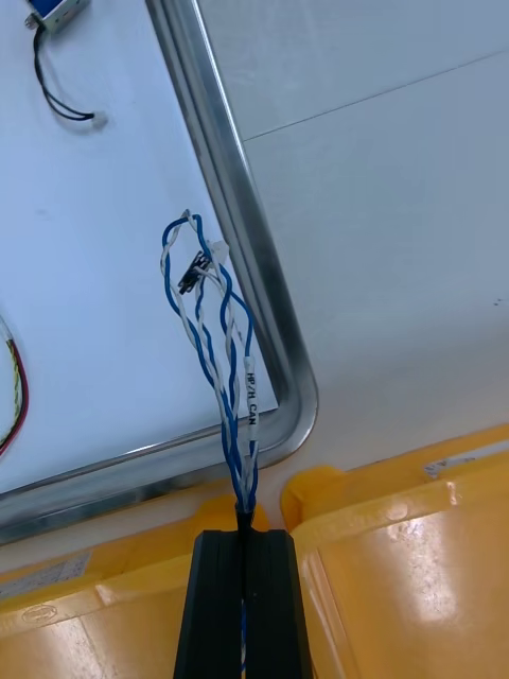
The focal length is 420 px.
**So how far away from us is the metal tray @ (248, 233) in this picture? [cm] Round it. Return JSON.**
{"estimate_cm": 22}

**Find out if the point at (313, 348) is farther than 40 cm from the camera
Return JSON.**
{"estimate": false}

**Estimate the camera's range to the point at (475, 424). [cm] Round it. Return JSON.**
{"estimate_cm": 27}

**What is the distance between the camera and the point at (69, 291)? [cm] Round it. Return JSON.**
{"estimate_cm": 26}

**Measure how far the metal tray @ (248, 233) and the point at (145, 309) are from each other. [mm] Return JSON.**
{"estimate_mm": 81}

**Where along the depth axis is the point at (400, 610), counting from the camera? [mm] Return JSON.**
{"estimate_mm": 290}

